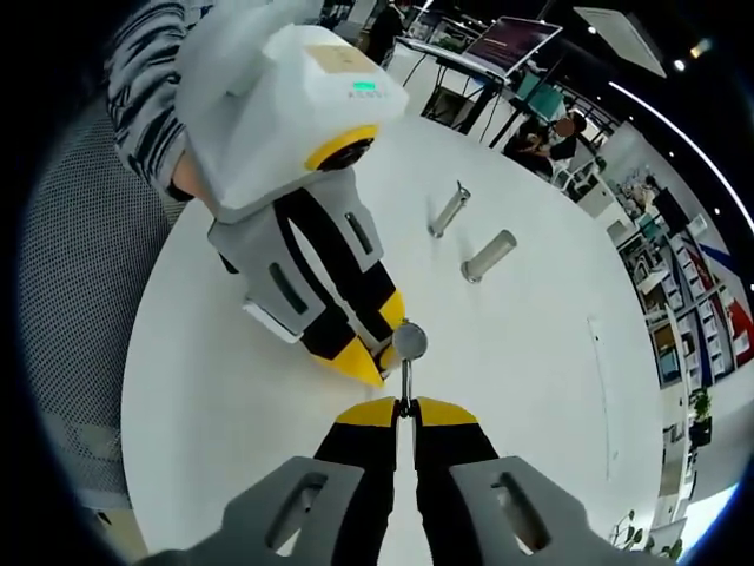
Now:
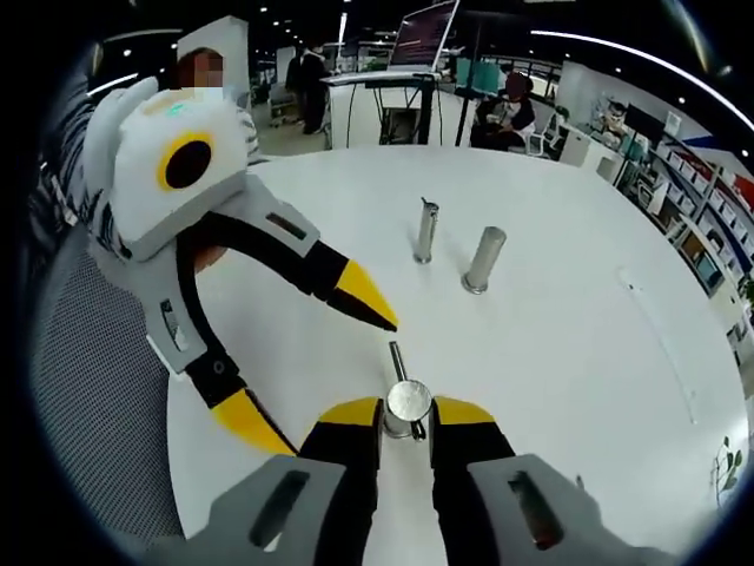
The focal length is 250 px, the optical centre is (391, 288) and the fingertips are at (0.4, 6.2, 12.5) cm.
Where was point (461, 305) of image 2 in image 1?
[455, 288]
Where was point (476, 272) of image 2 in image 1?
[476, 264]
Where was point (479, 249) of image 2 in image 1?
[488, 245]
